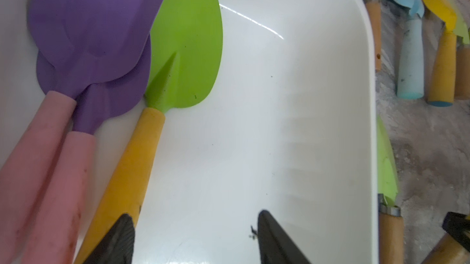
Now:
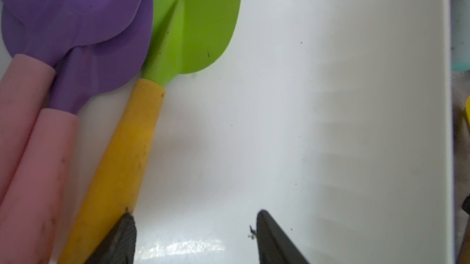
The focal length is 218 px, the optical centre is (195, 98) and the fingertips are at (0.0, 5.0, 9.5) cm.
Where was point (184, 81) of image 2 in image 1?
[178, 112]
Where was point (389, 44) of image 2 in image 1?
[335, 81]
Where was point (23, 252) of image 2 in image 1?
[61, 237]
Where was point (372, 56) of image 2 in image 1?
[323, 90]
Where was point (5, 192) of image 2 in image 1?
[42, 193]
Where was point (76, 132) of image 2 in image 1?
[94, 149]
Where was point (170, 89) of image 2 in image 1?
[168, 117]
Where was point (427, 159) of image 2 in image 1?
[360, 171]
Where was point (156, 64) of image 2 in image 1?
[161, 98]
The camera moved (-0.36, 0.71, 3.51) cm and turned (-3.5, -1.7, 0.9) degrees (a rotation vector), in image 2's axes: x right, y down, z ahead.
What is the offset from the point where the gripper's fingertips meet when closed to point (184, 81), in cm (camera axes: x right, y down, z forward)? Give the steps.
Match in image 1: (178, 112)
Lens distortion: small, but non-square pixels can throw off triangulation
Depth ≈ 13.2 cm
Right of the camera = (x - centre x) * depth / focal length = (184 - 195) * 13.2 / 218 = -0.7 cm
Down from the camera = (y - centre y) * depth / focal length = (81 - 98) * 13.2 / 218 = -1.0 cm
From the fingertips = (right, down, depth) - fingertips = (-0.7, -1.0, 13.2) - (0.0, 5.0, 9.5) = (-0.7, -6.0, 3.7) cm
If I closed now, would that point be between the fingertips? no
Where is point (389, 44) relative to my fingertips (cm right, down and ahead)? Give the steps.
Match in image 1: (335, 81)
Lens distortion: small
With the camera's turn undone = (335, 81) rotated by (3.5, 1.7, -0.9) degrees = (345, 65)
Parallax in x = 345 - 389 = -44 px
Pixels from centre = 345 - 195 = 150 px
Depth = (focal length * move right - pixels from centre * move ahead) / parallax = (218 * (-0.36) - 150 * 3.51) / (-44) = (-78.48 - 526.5) / (-44) = -604.98 / (-44) = 13.7 cm
Right of the camera ≈ 12.2 cm
Down from the camera ≈ -3.2 cm
From the fingertips = (right, down, depth) - fingertips = (12.2, -3.2, 13.7) - (0.0, 5.0, 9.5) = (12.2, -8.2, 4.2) cm
If I closed now, would that point be between the fingertips? no
